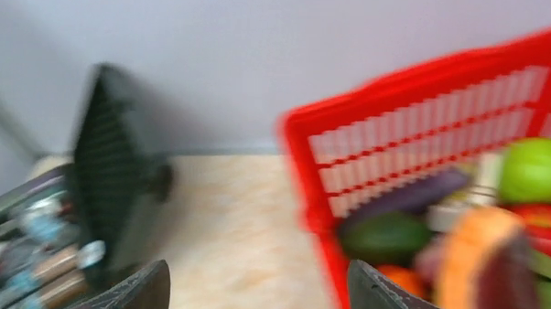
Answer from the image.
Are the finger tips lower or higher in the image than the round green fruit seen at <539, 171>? lower
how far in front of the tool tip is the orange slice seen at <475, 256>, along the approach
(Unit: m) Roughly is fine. 0.10 m
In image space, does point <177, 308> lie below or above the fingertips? below
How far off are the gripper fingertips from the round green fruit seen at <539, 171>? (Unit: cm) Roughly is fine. 38 cm
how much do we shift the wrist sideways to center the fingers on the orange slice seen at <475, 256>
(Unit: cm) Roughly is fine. right 17 cm
